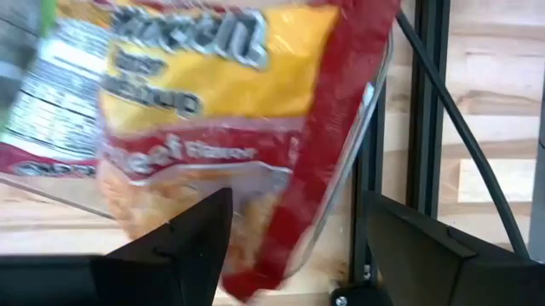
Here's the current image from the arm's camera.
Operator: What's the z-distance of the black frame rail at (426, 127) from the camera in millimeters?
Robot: Roughly 252 mm.
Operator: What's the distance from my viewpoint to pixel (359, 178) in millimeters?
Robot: Roughly 252 mm.
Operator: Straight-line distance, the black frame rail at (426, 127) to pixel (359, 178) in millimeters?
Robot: Roughly 77 mm.
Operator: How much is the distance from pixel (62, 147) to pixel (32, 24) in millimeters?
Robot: Roughly 78 mm.
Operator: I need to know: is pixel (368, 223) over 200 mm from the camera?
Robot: No.
